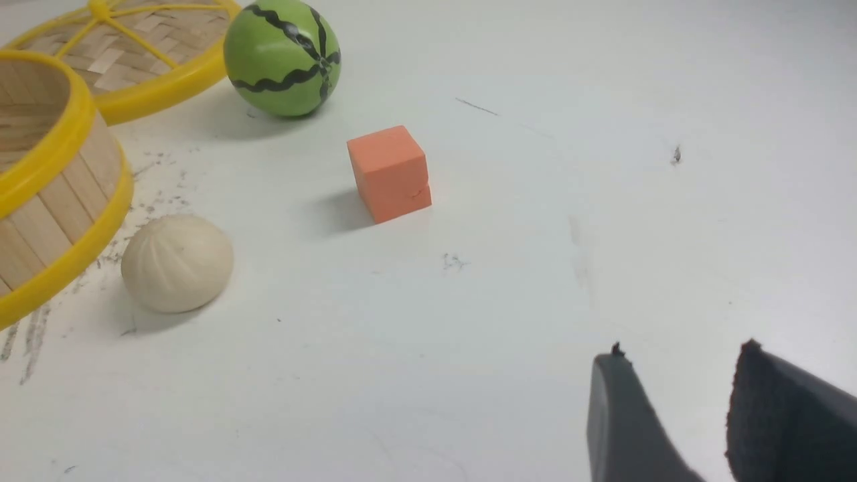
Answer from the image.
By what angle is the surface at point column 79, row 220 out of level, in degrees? 89°.
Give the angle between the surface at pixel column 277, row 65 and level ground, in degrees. 72°.
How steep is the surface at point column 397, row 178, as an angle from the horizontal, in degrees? 88°.
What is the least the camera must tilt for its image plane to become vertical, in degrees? 43°.
